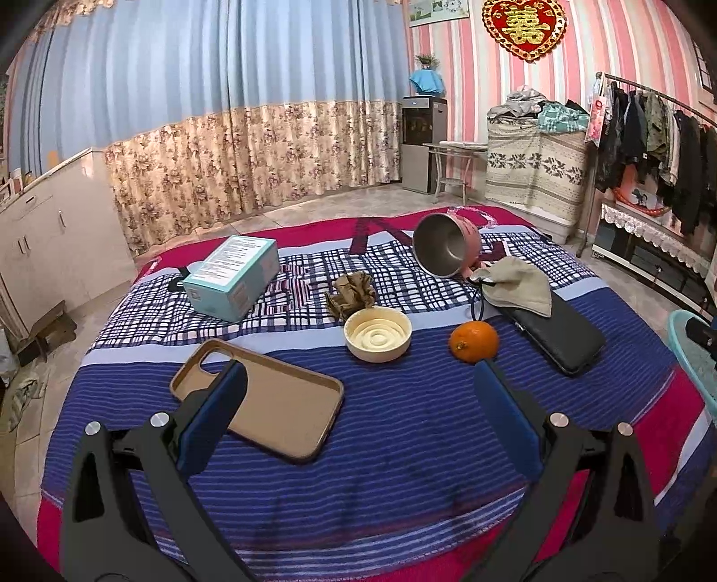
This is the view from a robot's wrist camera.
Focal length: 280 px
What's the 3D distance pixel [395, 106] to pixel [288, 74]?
It's about 119.3 centimetres.
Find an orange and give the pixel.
[474, 340]
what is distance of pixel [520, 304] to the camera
About 24.6 centimetres from the camera.
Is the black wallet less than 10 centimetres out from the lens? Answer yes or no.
no
